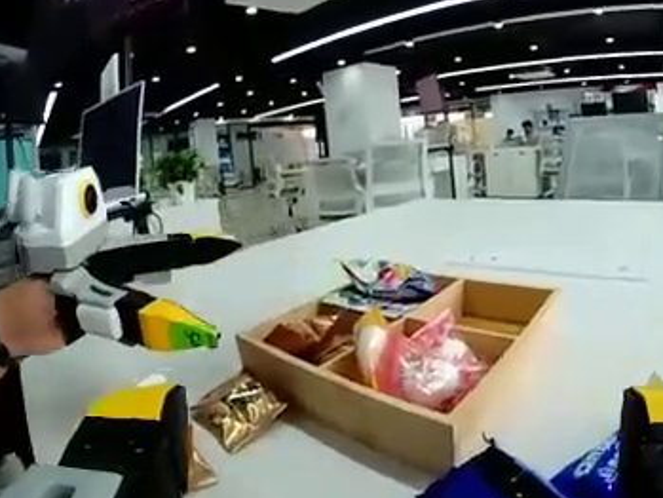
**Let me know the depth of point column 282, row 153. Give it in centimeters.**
558.9 cm

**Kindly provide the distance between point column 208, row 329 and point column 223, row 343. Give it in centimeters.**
21.1 cm

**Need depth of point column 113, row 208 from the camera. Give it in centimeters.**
72.7 cm

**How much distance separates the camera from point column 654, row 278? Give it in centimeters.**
36.9 cm

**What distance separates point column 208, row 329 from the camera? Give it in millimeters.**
220 mm

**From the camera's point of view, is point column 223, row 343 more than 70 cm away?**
no

